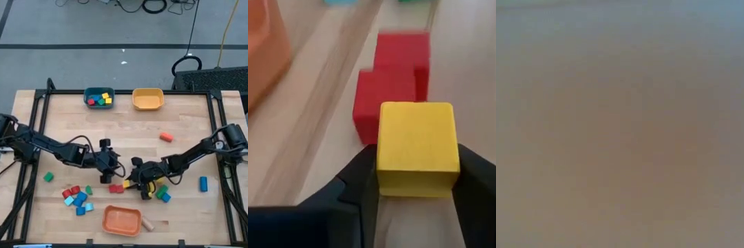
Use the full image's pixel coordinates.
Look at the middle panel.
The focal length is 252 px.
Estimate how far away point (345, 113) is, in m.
0.149
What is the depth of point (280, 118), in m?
0.150
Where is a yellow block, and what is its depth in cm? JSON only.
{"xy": [416, 148], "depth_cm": 9.0}
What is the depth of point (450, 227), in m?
0.109
